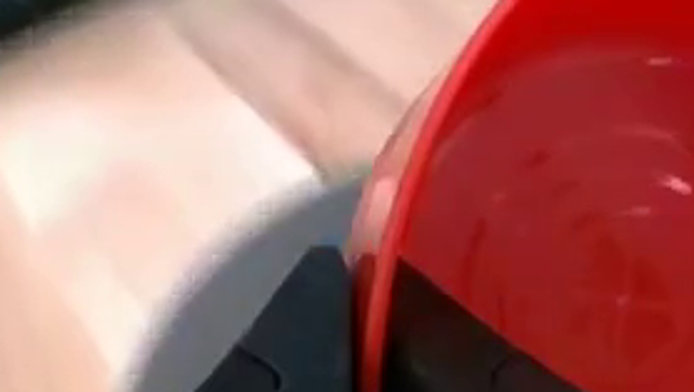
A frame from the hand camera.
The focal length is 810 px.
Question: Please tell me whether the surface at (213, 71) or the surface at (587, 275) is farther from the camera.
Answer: I'd go with the surface at (213, 71).

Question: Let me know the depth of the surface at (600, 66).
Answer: 5.3 inches or so.

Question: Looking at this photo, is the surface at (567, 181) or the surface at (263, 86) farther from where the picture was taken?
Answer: Farther: the surface at (263, 86)

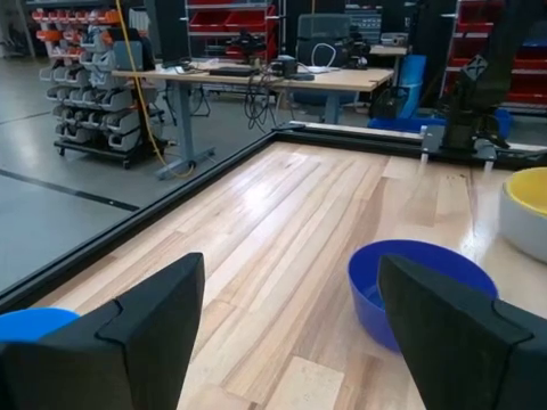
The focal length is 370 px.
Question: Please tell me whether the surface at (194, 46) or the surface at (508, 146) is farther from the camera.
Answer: I'd go with the surface at (194, 46).

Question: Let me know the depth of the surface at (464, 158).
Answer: 26.9 inches or so.

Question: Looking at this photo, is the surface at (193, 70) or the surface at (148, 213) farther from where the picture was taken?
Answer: Farther: the surface at (193, 70)

